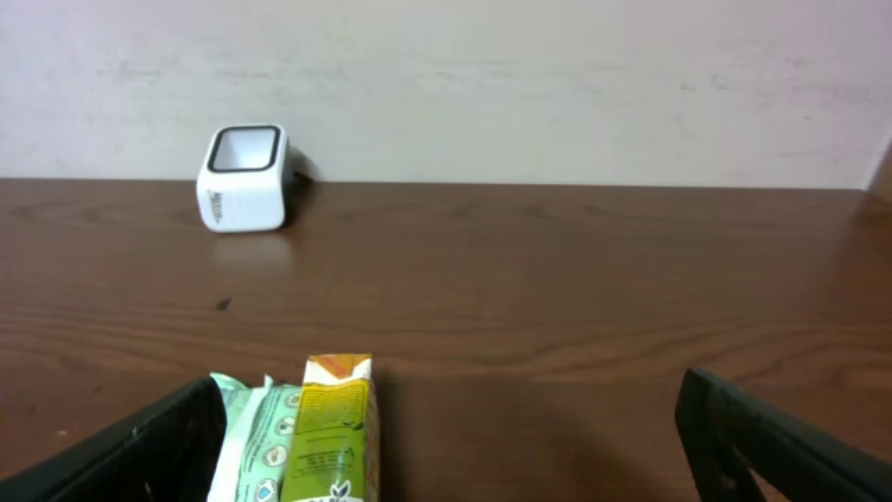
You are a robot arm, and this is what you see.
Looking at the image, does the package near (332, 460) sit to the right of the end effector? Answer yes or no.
no

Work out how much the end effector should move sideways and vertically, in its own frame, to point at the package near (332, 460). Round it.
2 in left, then 4 in down

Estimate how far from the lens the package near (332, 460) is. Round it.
8 in

